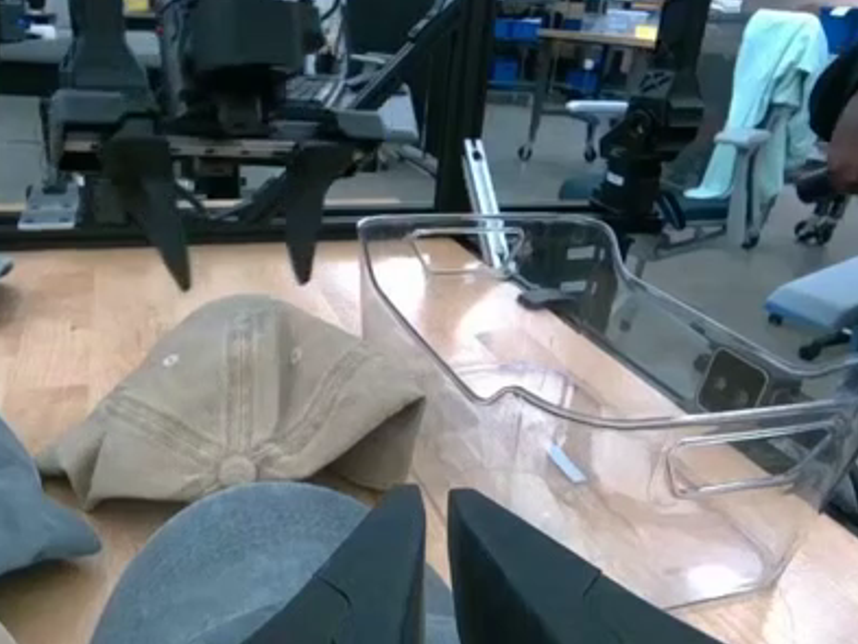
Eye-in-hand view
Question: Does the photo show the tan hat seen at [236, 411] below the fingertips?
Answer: No.

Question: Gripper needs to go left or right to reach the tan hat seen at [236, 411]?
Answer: I'd say left.

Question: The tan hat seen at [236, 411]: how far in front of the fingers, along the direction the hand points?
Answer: That'd be 9.2 inches.

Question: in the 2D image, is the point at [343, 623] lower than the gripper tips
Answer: Yes.

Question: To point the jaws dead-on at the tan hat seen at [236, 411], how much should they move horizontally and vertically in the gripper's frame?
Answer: It's 2.9 inches left and 3.1 inches down.

